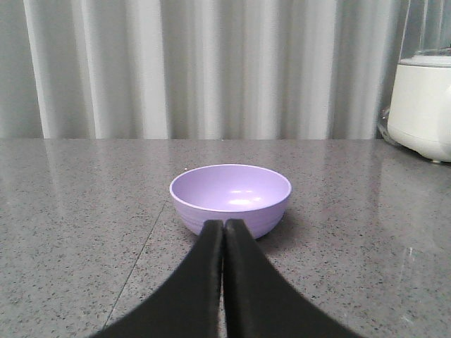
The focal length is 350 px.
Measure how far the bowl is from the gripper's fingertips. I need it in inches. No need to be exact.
12
